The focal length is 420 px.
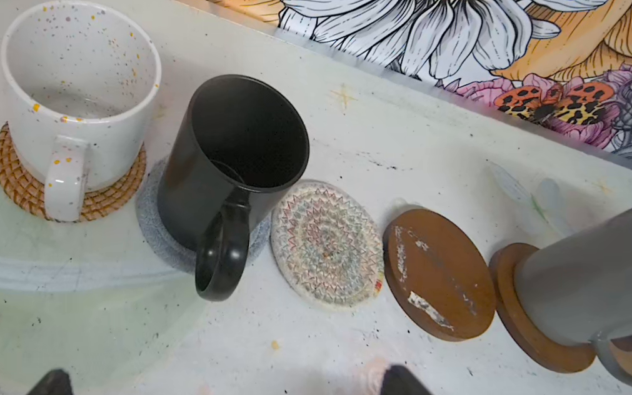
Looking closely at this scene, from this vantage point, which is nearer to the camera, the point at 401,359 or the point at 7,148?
the point at 7,148

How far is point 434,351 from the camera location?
38.1 cm

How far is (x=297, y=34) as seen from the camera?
51.9 cm

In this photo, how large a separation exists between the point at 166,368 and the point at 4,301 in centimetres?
10.8

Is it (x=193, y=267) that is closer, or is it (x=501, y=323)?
(x=193, y=267)

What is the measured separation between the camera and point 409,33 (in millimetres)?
529

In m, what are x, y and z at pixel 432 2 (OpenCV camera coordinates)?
(0.127, -0.208, 0.496)

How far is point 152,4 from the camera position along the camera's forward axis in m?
0.40

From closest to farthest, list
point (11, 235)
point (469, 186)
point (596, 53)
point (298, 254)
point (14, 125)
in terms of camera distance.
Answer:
point (14, 125) → point (11, 235) → point (298, 254) → point (469, 186) → point (596, 53)

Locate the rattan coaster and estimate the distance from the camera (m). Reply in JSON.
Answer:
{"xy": [21, 182], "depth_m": 0.257}

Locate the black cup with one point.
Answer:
(229, 164)

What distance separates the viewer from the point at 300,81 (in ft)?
1.49

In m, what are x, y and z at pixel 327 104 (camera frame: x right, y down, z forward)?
(0.008, -0.095, 0.458)

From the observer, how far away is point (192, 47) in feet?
1.31

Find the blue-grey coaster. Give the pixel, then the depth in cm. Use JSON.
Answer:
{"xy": [154, 228], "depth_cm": 29.4}

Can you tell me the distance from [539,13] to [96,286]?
53.2 centimetres

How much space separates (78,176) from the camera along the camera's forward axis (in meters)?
0.20

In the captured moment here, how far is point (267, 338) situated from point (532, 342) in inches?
9.70

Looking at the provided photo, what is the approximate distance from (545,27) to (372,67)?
0.632 feet

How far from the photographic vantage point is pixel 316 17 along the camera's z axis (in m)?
0.50
